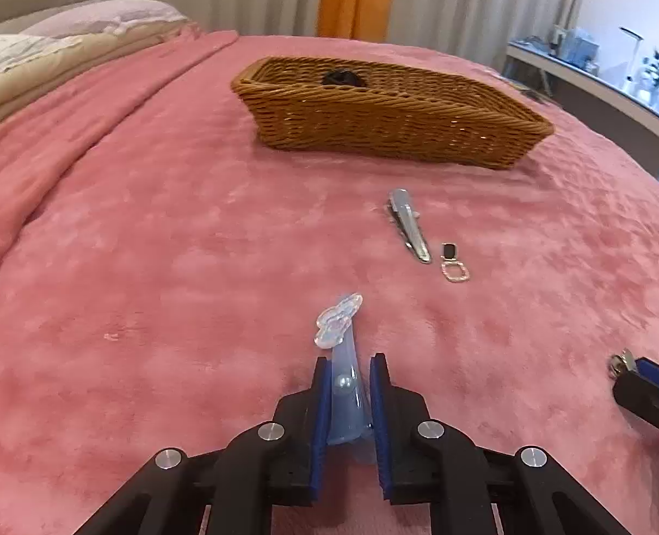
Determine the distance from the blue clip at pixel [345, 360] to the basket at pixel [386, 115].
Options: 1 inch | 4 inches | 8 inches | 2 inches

8 inches

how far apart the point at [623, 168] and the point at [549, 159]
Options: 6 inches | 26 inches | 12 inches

12 inches

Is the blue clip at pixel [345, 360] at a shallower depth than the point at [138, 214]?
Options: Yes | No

Yes

